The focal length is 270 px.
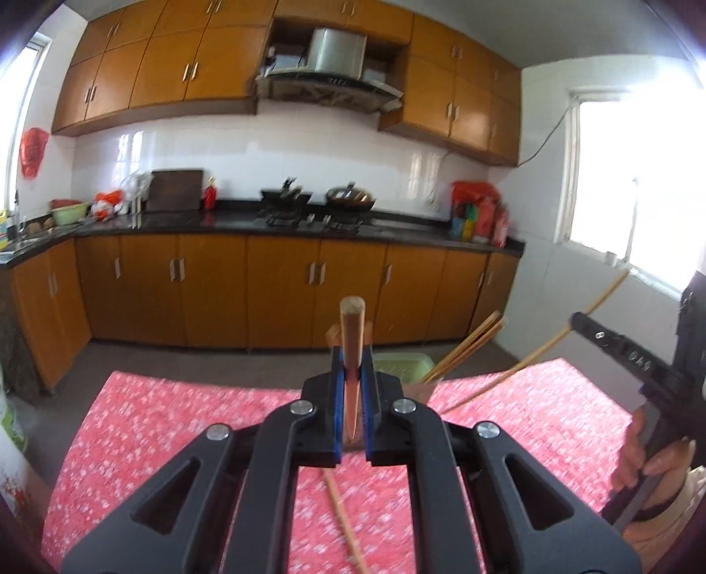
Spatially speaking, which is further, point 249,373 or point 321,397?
point 249,373

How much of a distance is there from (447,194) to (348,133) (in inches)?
38.44

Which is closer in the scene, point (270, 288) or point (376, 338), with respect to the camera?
point (270, 288)

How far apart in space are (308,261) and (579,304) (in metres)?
1.785

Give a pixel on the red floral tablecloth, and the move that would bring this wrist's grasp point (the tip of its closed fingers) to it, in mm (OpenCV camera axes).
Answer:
(176, 419), offset (-291, 182, 211)

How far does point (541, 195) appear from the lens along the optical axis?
1.620 meters

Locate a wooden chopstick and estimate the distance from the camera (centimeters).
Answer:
(351, 353), 10.2 centimeters

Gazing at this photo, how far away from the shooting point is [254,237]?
4.241ft

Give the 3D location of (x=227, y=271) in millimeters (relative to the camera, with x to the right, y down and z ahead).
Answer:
(-652, -90, 1313)

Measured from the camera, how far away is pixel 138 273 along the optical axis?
1.152 metres

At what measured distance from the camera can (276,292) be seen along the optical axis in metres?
1.436

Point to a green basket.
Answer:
[396,366]

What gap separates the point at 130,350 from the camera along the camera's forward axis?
1245mm

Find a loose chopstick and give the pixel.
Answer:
(347,526)

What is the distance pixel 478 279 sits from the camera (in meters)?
1.796

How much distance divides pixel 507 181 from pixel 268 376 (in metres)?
2.359

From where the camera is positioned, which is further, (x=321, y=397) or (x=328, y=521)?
(x=328, y=521)

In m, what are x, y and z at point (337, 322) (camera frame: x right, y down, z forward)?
(-0.089, 0.200, 1.613)

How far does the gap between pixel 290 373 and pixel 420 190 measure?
167.8 cm

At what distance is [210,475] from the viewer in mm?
47

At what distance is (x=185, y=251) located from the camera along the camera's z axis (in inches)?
47.36
